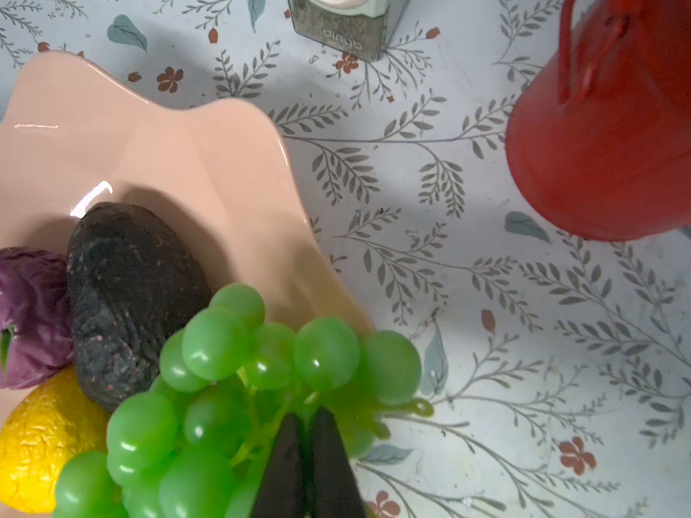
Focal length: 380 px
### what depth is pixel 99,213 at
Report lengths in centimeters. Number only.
15.7

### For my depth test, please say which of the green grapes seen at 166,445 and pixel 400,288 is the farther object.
pixel 400,288

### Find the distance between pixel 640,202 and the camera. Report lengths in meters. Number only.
0.151

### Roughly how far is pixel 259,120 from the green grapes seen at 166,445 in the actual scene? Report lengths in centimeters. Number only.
10.6

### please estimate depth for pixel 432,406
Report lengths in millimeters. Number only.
192

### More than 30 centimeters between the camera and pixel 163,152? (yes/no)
no

